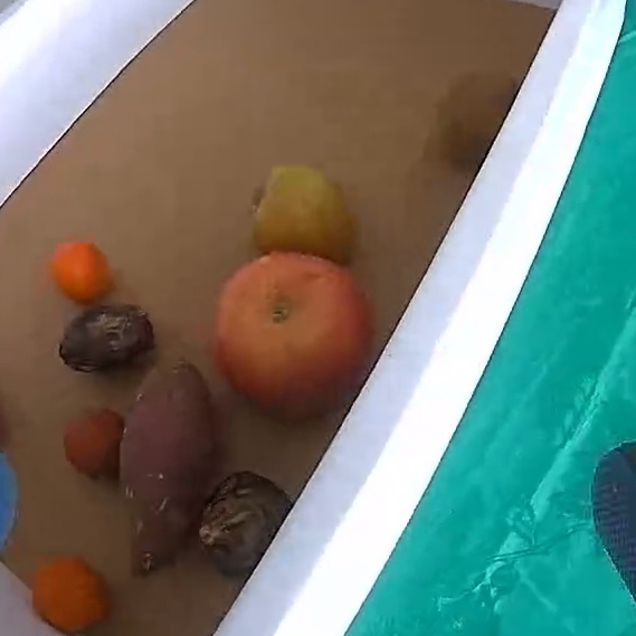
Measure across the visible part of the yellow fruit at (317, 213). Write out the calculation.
Real size ≈ 4.6 cm
Edge pixels: (257, 206), (352, 218)
Size in pixels = √((352 - 257)² + (218 - 206)²) = 96 px
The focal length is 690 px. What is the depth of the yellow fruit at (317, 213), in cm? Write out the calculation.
Depth = focal length × real size / size in pixels = 690 × 4.6 / 96 = 33.1 cm
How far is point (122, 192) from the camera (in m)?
0.392
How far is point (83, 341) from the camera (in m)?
0.306
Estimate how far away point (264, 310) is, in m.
0.266
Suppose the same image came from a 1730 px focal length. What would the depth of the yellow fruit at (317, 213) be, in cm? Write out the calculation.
Depth = focal length × real size / size in pixels = 1730 × 4.6 / 96 = 82.9 cm
